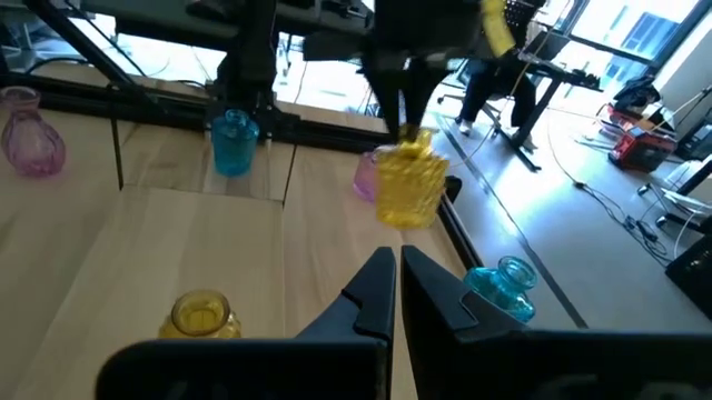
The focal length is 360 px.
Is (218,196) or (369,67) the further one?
(218,196)

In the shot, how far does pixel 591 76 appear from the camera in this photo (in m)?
2.826

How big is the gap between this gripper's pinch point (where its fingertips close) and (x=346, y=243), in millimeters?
444

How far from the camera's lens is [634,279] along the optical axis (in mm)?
2279

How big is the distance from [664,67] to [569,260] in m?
3.751

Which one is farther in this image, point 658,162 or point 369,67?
point 658,162

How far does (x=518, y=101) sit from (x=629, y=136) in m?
1.377

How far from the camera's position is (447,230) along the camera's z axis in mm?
650

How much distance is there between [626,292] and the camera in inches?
84.55

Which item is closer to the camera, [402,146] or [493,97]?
[402,146]

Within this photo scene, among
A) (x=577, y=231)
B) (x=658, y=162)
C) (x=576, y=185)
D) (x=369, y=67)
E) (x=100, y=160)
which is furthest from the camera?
(x=658, y=162)

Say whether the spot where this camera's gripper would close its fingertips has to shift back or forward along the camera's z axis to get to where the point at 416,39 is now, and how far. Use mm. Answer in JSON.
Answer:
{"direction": "forward", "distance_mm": 185}

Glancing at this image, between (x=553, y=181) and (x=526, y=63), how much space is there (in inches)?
43.19

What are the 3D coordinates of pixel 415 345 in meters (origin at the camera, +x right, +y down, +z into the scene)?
(0.012, 0.033, 0.082)

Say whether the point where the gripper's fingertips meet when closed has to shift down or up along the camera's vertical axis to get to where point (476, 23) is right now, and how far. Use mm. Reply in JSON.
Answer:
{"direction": "up", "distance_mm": 150}

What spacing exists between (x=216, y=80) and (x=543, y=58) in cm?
278.1

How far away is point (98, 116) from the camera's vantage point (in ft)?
2.005

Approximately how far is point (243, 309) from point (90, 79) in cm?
60.2

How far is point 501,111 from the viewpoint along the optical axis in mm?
3624

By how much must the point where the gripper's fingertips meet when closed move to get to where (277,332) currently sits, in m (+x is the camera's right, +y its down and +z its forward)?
(-0.095, 0.112, 0.250)

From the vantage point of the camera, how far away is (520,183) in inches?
114.21

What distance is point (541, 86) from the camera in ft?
10.746

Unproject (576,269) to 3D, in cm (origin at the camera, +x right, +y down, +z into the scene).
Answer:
(129.5, 41.4, 218.3)

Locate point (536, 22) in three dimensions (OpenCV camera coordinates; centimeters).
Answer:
(120.7, -123.6, 249.9)

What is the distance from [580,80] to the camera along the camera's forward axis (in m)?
2.770

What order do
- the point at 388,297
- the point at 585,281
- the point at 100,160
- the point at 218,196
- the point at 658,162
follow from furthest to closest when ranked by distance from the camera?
the point at 658,162 → the point at 585,281 → the point at 100,160 → the point at 218,196 → the point at 388,297

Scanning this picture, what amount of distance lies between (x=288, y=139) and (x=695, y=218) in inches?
143.82
